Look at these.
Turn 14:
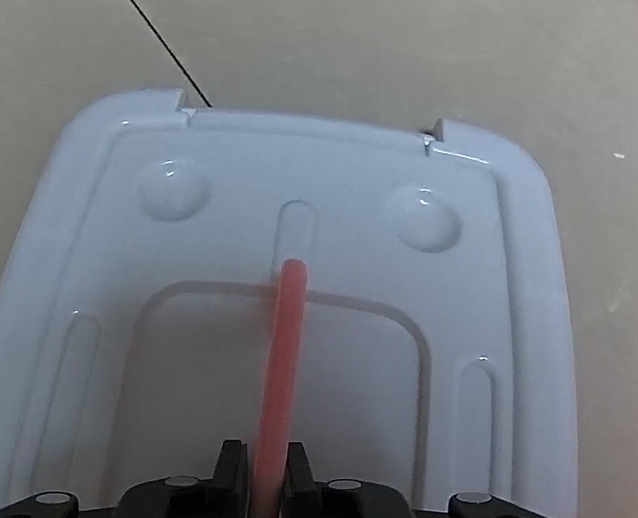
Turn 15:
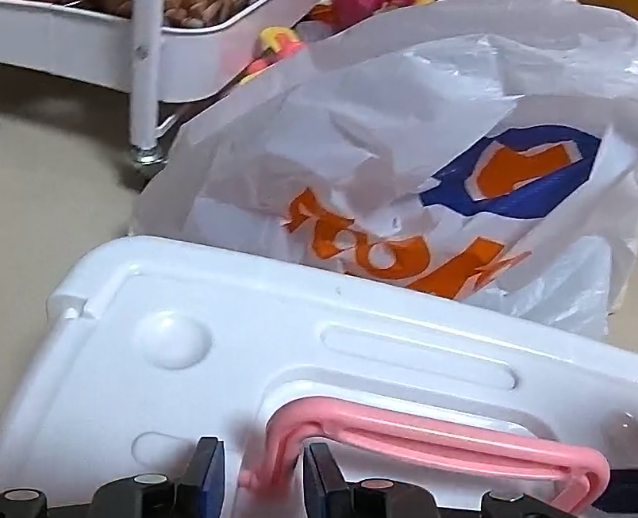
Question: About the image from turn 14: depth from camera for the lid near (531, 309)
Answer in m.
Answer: 0.197 metres.

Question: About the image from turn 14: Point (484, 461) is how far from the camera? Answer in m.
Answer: 0.172 metres.

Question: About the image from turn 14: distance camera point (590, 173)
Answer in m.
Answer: 0.255 metres.

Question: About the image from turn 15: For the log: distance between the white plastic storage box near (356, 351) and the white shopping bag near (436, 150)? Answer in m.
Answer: 0.095 metres.

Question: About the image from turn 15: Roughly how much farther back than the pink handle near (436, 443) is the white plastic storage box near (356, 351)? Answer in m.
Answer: 0.059 metres.

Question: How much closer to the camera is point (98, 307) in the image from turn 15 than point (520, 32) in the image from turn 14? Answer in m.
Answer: 0.102 metres.

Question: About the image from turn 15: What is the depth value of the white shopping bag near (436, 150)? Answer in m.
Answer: 0.244 metres.

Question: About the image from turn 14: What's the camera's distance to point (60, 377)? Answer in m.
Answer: 0.172 metres.

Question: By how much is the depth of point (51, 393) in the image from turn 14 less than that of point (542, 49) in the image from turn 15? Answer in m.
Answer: 0.061 metres.

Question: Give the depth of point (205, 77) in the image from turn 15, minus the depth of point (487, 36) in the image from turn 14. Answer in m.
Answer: 0.165 metres.

